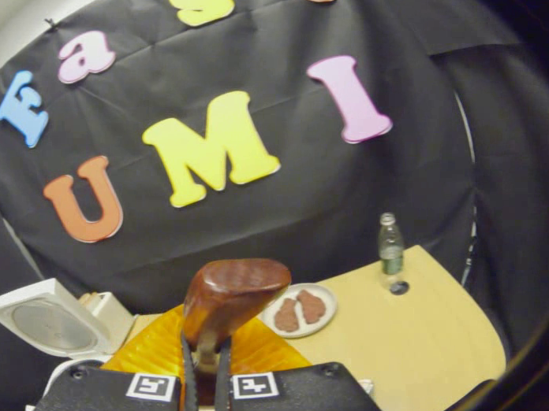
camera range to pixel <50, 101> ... 58.7 cm
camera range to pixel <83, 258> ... 71.8 cm
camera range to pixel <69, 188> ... 66.5 cm
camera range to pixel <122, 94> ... 65.9 cm
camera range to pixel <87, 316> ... 32.9 cm
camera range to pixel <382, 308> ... 54.5 cm
